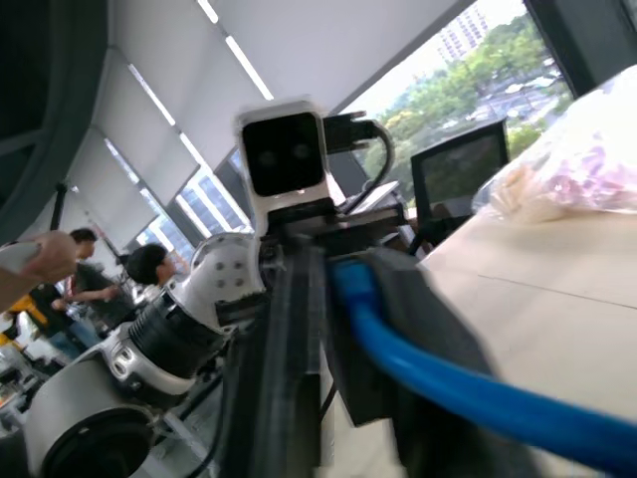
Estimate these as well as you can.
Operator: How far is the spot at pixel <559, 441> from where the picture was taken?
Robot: About 2.0 inches
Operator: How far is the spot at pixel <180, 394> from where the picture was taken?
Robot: About 10.4 inches
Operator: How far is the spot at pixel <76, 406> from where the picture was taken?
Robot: About 9.1 inches
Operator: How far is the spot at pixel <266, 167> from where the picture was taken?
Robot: About 7.7 inches
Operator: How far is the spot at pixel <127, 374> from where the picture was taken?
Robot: About 9.9 inches
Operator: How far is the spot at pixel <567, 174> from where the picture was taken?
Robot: About 17.8 inches
